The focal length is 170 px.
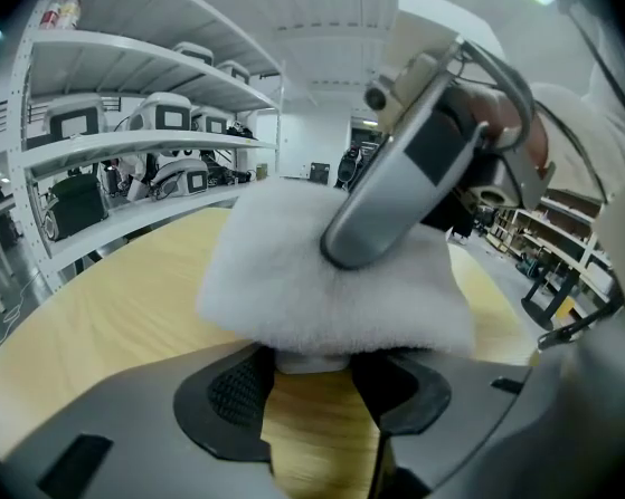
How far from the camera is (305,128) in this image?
437.1cm

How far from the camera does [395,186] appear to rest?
0.07m

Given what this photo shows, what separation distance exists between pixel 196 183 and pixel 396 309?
52.60 inches

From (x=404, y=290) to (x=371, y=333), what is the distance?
0.03m

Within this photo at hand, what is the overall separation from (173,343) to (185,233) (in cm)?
22.1

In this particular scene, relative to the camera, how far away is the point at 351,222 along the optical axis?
79 millimetres

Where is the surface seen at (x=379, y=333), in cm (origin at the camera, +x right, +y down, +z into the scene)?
(3.6, 4.4, 8.0)

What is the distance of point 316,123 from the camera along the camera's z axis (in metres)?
4.25

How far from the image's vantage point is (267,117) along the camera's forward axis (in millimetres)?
4325

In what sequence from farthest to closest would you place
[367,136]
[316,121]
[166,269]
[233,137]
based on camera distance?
[367,136] → [316,121] → [233,137] → [166,269]

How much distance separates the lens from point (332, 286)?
0.09 metres

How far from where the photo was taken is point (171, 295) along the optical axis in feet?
0.43

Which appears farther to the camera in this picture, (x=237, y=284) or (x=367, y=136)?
(x=367, y=136)

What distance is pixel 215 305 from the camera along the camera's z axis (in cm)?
8.1

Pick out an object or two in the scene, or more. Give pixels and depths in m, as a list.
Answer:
- remote (308, 362): 0.083 m
- folded white cloth (329, 287): 0.085 m

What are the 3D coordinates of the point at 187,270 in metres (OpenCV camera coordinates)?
(-0.145, 0.024, 0.167)

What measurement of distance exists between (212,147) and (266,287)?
5.696 ft

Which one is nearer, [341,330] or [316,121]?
[341,330]
